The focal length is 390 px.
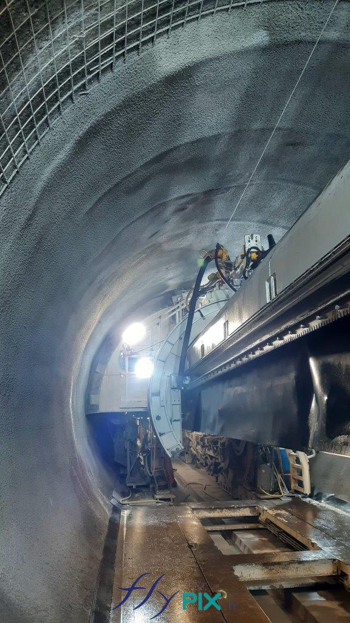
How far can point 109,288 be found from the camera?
14.6 ft

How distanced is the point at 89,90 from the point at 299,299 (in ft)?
4.82

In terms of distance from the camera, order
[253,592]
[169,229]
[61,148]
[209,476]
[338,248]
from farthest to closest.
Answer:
[209,476]
[169,229]
[253,592]
[61,148]
[338,248]

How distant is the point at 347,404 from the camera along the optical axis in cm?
175

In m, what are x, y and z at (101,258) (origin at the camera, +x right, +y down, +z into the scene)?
(-0.65, -0.47, 3.48)

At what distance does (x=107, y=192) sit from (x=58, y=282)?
73cm

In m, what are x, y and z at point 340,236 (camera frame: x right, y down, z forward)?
(0.64, -0.29, 1.50)

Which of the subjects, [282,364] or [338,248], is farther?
[282,364]

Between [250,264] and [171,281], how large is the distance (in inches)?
141

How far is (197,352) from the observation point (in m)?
4.92

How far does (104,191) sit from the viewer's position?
2.75 m

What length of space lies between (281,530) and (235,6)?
4.37 m

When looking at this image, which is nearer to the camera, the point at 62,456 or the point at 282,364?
the point at 282,364

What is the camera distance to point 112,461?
711 cm

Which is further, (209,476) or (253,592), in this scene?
(209,476)

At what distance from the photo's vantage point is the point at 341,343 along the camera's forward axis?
1.82 meters

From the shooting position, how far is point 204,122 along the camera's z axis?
292 cm

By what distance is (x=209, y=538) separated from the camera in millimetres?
3568

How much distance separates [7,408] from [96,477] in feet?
10.8

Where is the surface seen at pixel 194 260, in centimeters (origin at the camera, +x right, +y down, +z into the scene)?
(31, -83, 630)

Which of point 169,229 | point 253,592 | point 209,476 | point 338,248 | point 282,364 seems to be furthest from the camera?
point 209,476

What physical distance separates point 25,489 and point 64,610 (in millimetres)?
802

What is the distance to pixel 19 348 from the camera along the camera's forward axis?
233 cm
